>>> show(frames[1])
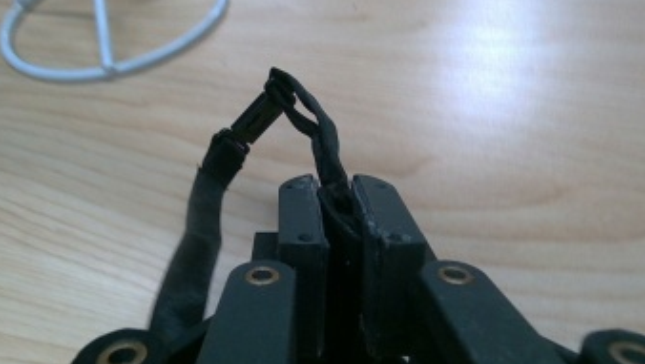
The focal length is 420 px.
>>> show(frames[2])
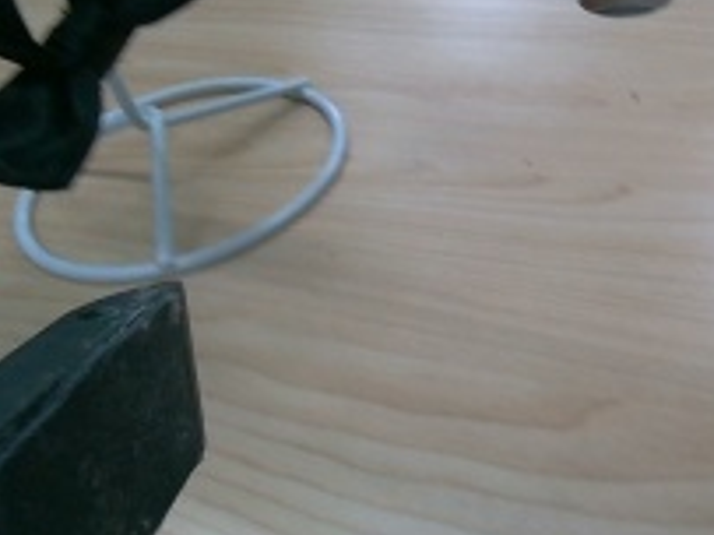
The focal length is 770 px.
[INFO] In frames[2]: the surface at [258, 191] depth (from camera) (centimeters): 31.9
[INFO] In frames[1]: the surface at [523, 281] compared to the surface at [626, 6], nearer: surface at [523, 281]
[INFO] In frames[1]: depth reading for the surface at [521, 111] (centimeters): 18.5
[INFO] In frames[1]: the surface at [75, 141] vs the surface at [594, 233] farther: surface at [75, 141]
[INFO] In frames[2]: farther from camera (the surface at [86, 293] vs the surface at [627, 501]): surface at [86, 293]
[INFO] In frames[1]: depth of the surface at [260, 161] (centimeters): 17.2
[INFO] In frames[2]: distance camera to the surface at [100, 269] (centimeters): 29.9
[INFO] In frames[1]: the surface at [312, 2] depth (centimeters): 24.6
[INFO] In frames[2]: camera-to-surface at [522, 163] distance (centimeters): 29.5
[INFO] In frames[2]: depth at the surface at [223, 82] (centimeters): 38.8
